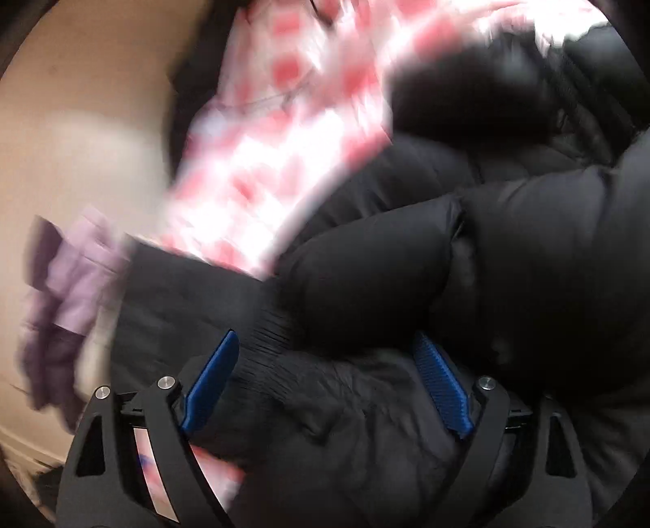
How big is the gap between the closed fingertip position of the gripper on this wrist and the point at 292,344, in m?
0.046

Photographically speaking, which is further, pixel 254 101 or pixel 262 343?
pixel 254 101

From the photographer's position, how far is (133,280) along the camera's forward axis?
0.680ft

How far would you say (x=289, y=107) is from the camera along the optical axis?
0.338 meters

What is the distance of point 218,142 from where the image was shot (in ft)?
1.327

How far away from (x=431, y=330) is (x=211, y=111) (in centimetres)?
54.9

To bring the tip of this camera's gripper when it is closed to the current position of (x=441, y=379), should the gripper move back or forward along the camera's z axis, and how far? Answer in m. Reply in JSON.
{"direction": "back", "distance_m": 0.050}

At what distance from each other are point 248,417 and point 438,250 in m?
0.167

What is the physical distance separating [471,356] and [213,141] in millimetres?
510

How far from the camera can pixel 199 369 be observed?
0.077 meters

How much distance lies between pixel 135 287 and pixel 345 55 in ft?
1.166

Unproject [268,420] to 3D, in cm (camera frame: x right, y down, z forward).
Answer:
(-3.6, 10.3, 14.0)

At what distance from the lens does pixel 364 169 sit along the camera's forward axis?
0.568 ft

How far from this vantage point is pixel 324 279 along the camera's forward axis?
0.118 m

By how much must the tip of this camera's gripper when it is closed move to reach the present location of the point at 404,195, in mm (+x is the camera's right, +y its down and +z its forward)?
(50, -81, 18)

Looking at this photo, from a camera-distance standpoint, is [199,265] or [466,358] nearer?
[466,358]

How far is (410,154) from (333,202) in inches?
2.64

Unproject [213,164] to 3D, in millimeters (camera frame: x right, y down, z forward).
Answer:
(-193, -176, 383)

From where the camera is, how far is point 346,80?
0.797ft

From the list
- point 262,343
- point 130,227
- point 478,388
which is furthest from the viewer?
point 130,227

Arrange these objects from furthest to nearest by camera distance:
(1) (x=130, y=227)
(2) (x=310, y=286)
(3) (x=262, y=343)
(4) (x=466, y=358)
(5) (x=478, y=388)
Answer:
(1) (x=130, y=227) > (3) (x=262, y=343) > (2) (x=310, y=286) > (4) (x=466, y=358) > (5) (x=478, y=388)

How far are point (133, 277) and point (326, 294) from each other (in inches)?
8.68

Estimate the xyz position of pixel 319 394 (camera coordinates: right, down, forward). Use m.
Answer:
(-0.002, 0.071, 0.123)

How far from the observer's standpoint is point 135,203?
51.7cm

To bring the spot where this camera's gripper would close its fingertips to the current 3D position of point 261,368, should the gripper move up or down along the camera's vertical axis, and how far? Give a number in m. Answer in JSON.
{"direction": "down", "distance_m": 0.041}

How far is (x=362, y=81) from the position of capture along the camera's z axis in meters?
0.234

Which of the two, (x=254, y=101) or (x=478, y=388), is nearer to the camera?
(x=478, y=388)
